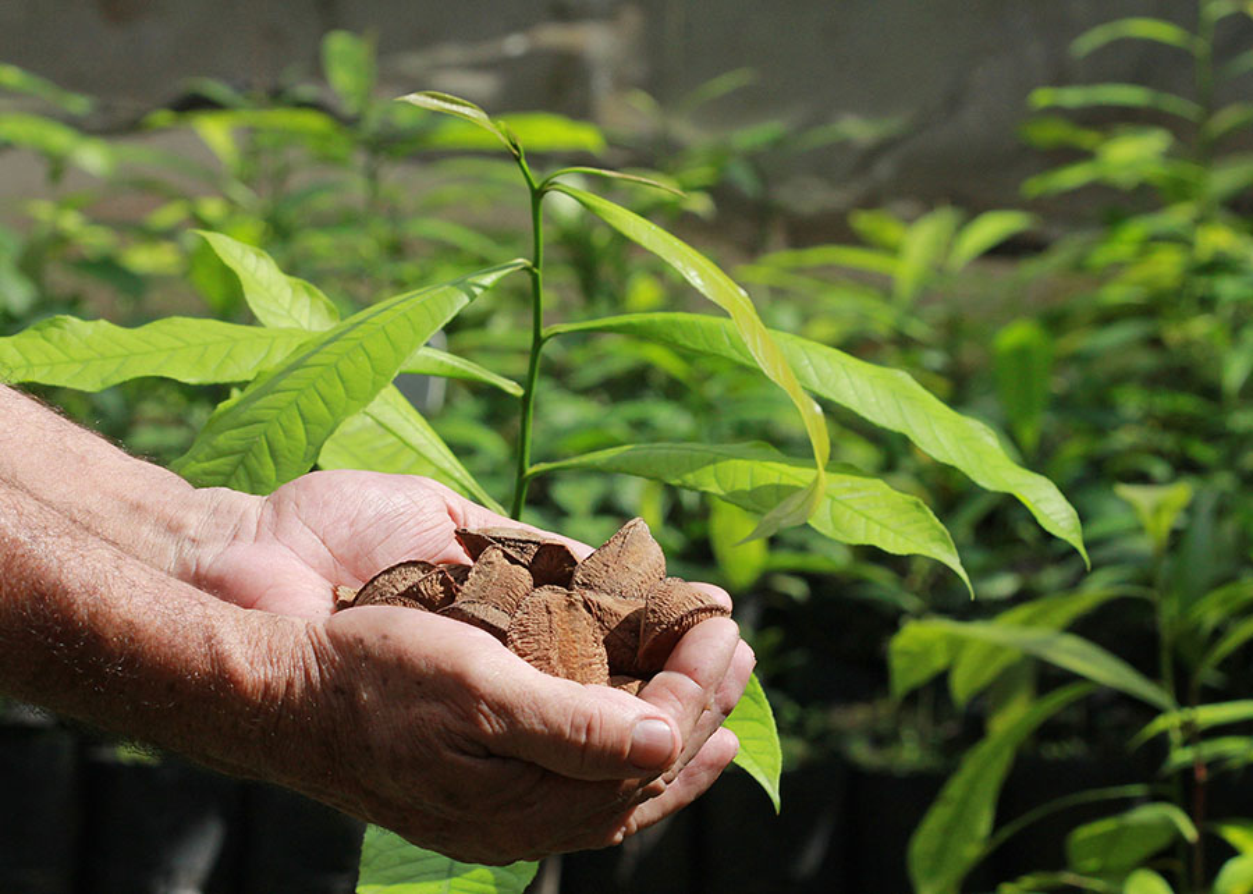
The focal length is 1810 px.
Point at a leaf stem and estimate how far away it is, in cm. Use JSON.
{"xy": [535, 341], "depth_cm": 68.7}
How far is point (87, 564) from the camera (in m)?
0.59
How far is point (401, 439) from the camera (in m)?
0.70
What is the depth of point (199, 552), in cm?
66.2
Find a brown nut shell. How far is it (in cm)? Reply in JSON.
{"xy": [558, 637], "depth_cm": 61.6}
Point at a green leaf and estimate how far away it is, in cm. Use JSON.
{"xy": [869, 401], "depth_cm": 65.8}
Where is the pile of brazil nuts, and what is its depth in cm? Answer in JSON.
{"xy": [556, 602], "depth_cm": 62.5}
